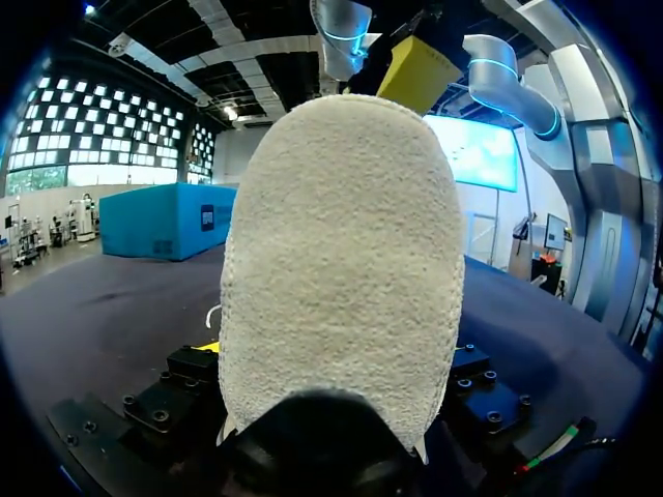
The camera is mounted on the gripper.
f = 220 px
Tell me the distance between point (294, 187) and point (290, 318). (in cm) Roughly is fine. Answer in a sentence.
Going straight from point (294, 187) to point (290, 318) covers 3 cm.
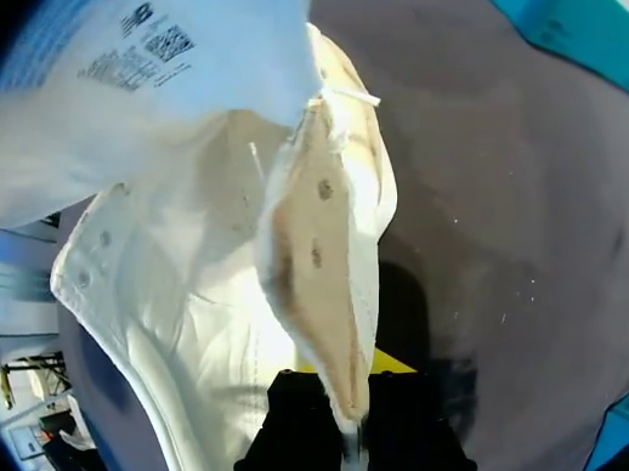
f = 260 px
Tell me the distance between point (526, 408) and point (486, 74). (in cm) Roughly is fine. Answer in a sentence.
Going straight from point (526, 408) to point (486, 74) covers 27 cm.
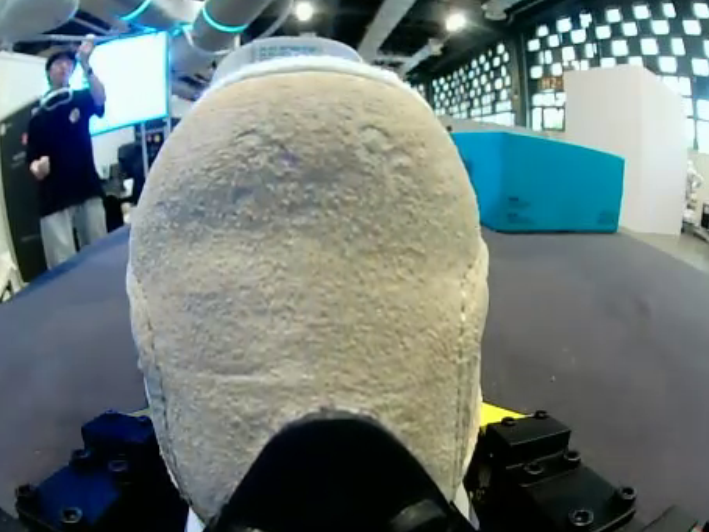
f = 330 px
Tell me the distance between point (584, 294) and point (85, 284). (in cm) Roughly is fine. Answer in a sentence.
Going straight from point (584, 294) to point (85, 284) covers 49 cm.
